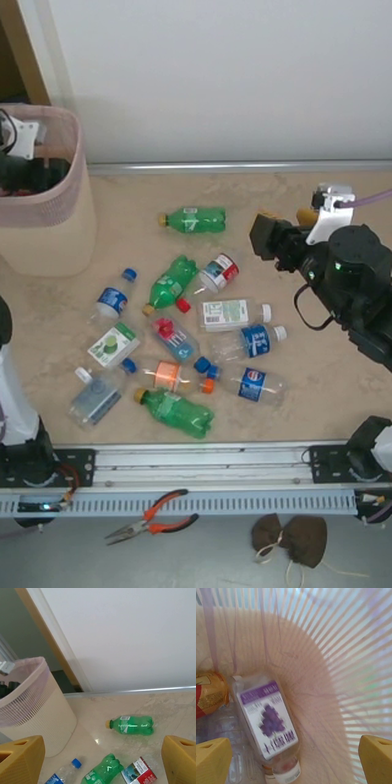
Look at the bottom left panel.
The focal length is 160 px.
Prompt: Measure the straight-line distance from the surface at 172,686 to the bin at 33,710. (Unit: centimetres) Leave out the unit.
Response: 53.5

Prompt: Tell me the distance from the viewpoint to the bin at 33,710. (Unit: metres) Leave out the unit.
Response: 0.485

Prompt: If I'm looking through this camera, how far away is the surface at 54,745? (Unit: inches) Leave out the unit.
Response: 22.7

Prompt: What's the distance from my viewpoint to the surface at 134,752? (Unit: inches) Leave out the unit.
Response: 19.3

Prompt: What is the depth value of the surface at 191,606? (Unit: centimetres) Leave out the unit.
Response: 49.2

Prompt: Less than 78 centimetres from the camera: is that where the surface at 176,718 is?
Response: Yep.

